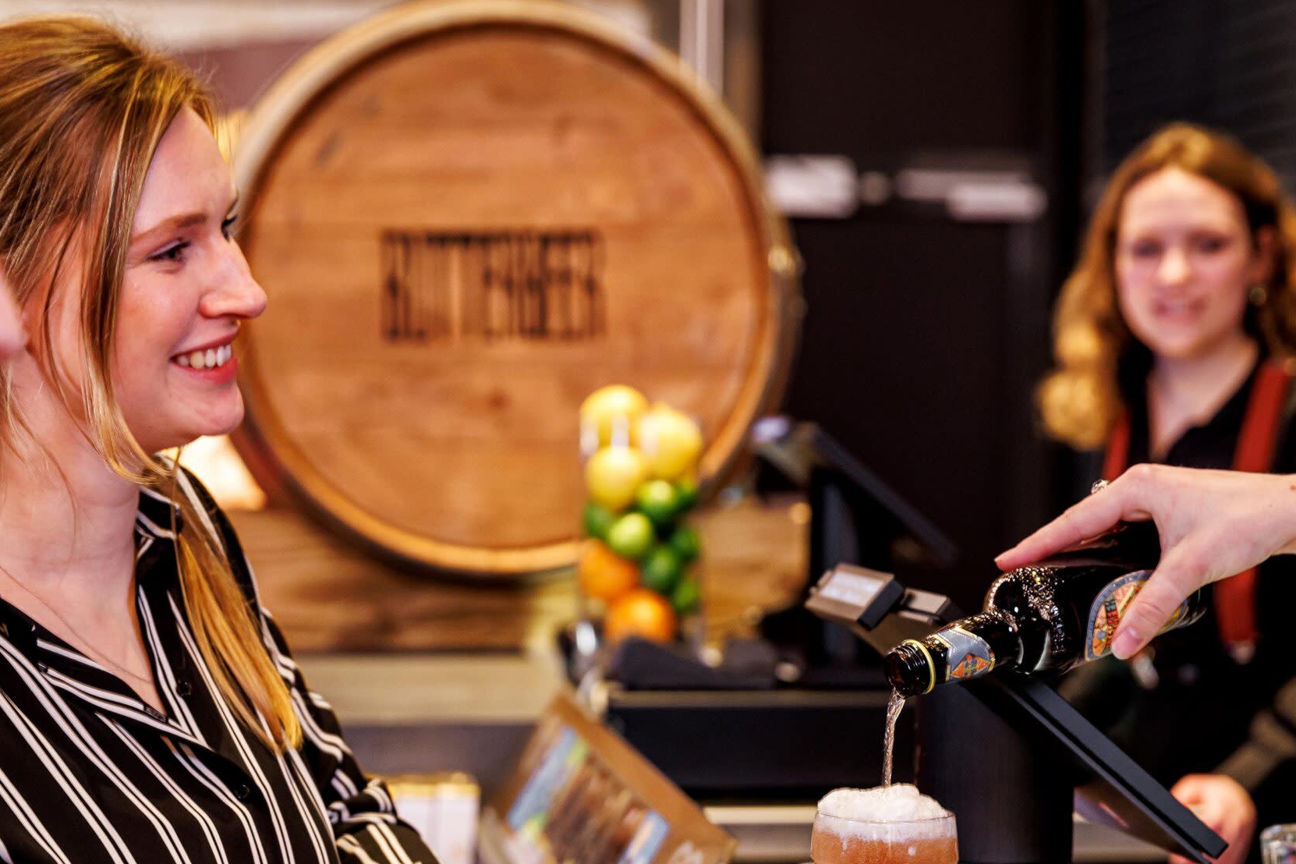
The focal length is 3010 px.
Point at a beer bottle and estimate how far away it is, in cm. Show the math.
Location: (1042, 616)
Edge pixels: (890, 680), (1154, 564)
Apparent size = √((1154 − 890)² + (680 − 564)²) = 288 px
True size ≈ 15.0 cm
Distance = focal length × true size / apparent size = 3010 × 15.0 / 288 = 156.8 cm
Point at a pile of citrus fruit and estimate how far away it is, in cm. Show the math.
Location: (639, 515)
Edge pixels: (631, 387), (645, 639)
Apparent size = √((645 − 631)² + (639 − 387)²) = 252 px
True size ≈ 24.4 cm
Distance = focal length × true size / apparent size = 3010 × 24.4 / 252 = 291.4 cm
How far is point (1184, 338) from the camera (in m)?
2.938
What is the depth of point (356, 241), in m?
3.063
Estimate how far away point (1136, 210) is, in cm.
298.4
